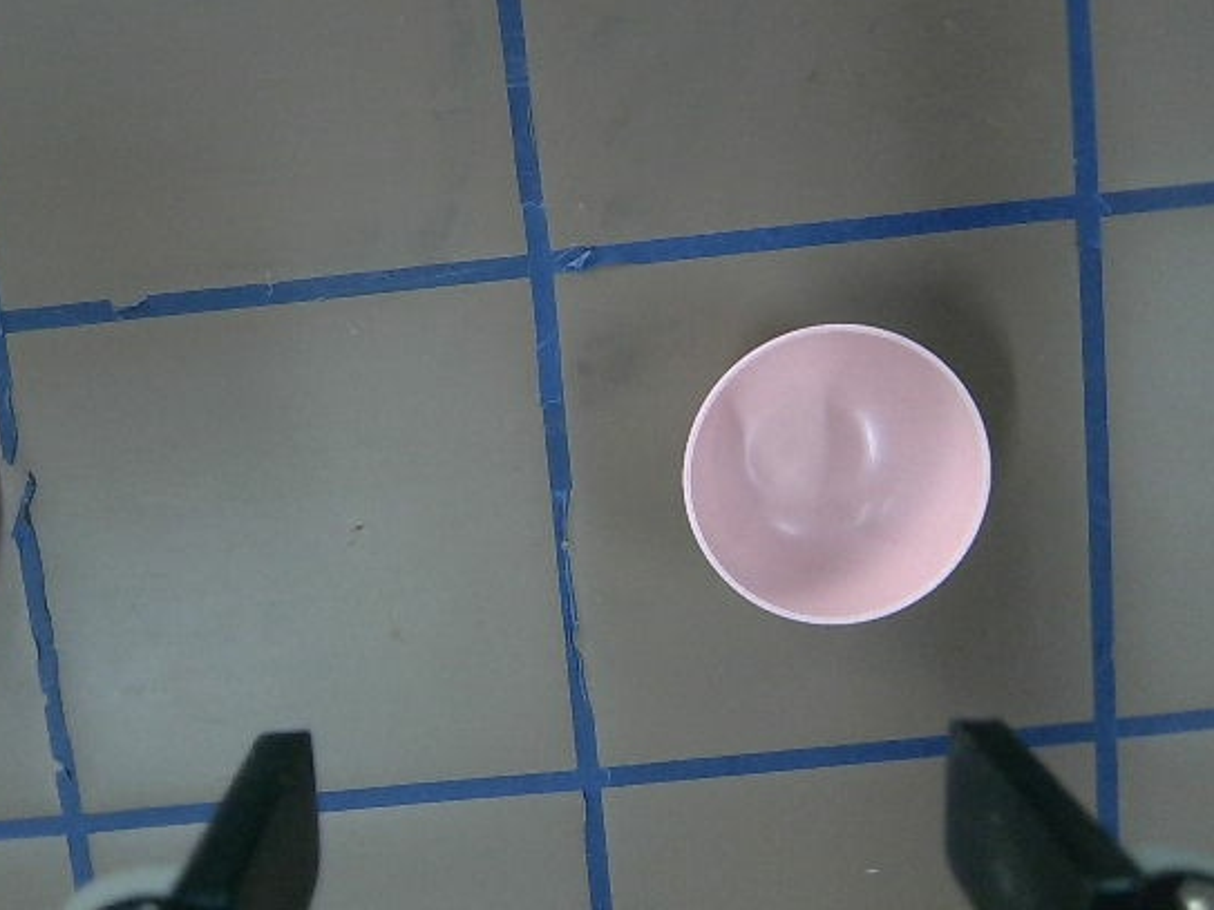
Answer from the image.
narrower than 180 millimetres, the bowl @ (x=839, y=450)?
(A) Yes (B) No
(A)
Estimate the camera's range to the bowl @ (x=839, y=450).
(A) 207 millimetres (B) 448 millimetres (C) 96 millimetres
(B)
